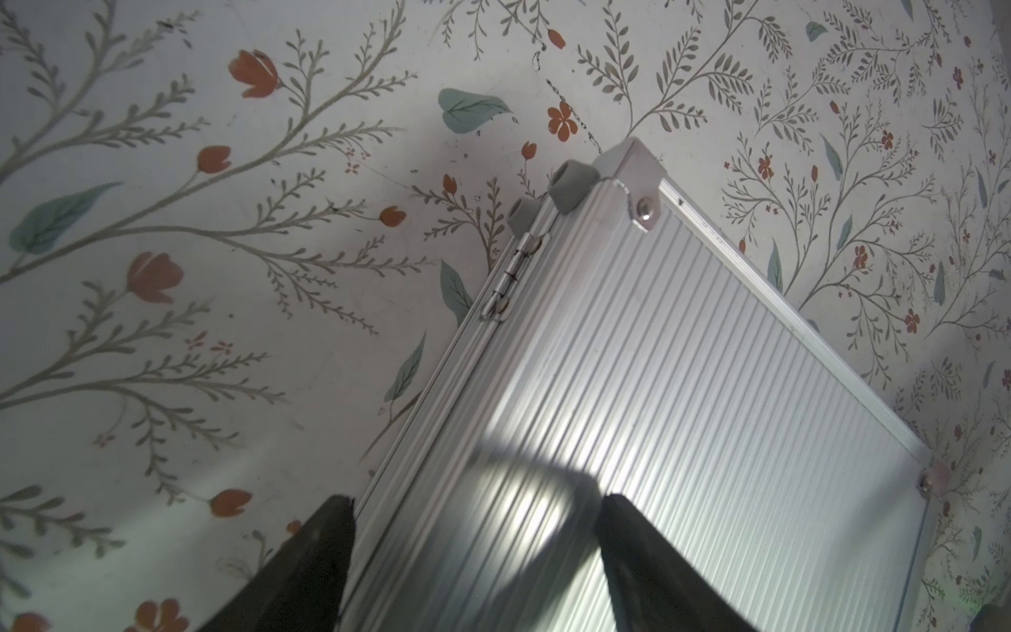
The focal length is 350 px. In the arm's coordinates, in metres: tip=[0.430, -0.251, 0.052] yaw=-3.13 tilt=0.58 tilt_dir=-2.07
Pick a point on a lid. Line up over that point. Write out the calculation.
Lid: at (684, 382)
Going straight down, the gripper lands at: (485, 512)
Gap right in the image ≈ 0.061 m
Gap up in the image ≈ 0.030 m
Image right, in the arm's axes = (cos(yaw), sin(yaw)) = (cos(-3.13), sin(-3.13)) = (-1.000, -0.012)
Image up, in the arm's axes = (-sin(yaw), cos(yaw)) = (0.012, -1.000)
Move = gap right * image right + gap up * image up = 0.061 * (-1.000, -0.012) + 0.030 * (0.012, -1.000) = (-0.061, -0.031) m
Goal = tip + move = (0.430, -0.251) + (-0.061, -0.031) = (0.369, -0.282) m
Distance to move = sqrt((-0.061)^2 + (-0.031)^2) = 0.068 m
Lined up already (within 0.02 m)? 0.068 >= 0.02, so no
